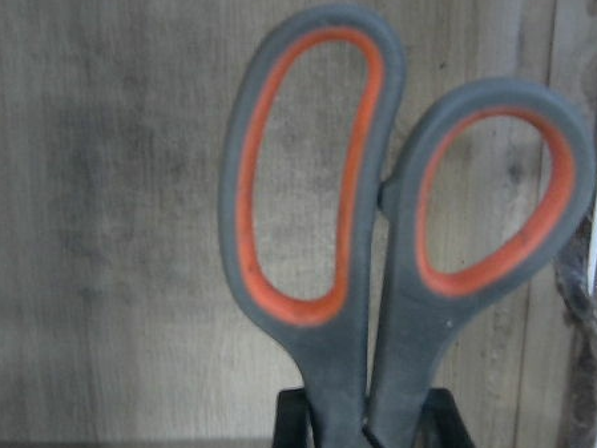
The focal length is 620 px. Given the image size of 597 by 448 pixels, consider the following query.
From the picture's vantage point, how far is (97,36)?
0.20 metres

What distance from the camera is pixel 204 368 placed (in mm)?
230

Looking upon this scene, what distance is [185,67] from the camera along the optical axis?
0.20 meters

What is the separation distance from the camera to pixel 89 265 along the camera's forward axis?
0.713 feet

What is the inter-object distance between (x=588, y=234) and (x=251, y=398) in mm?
132

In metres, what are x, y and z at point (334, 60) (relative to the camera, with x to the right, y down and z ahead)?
(0.012, -0.054, 0.201)

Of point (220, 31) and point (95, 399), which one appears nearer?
point (220, 31)

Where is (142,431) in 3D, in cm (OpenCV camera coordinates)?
(-5.8, 7.8, 23.6)

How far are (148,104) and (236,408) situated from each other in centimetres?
11.6

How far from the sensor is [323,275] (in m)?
0.22

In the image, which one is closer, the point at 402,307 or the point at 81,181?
the point at 402,307

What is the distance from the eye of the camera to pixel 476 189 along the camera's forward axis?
0.669 feet

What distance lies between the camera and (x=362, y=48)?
0.423 ft

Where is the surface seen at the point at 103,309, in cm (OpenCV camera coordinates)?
(-6.9, 3.0, 22.2)

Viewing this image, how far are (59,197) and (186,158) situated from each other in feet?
0.15

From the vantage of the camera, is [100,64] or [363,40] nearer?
[363,40]

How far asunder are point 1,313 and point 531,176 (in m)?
0.18

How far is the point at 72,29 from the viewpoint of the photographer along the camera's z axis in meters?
0.20

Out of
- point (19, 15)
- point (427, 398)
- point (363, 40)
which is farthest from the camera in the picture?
point (19, 15)

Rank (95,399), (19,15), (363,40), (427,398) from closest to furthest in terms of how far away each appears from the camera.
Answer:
1. (363,40)
2. (427,398)
3. (19,15)
4. (95,399)

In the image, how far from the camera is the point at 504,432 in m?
0.20

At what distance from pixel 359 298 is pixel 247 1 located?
0.358ft
